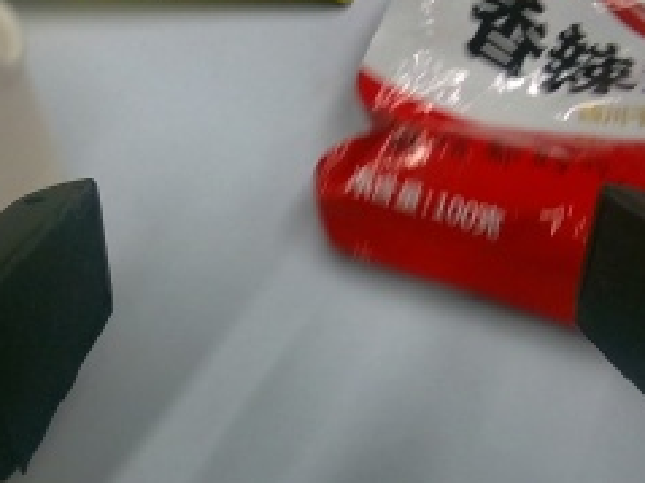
In terms of distance to the camera, which is greater: point (31, 171) or point (341, 9)?
(A) point (341, 9)
(B) point (31, 171)
=> A
Determine whether point (198, 287) or point (376, 55) is closer to the camera.
(A) point (376, 55)
(B) point (198, 287)
=> B
how far away is point (616, 176) from the camera in this shot
(A) 73 millimetres
(B) 143 millimetres
=> B
Tell me the distance between the camera and point (174, 28).
(A) 135 millimetres
(B) 203 millimetres
=> B
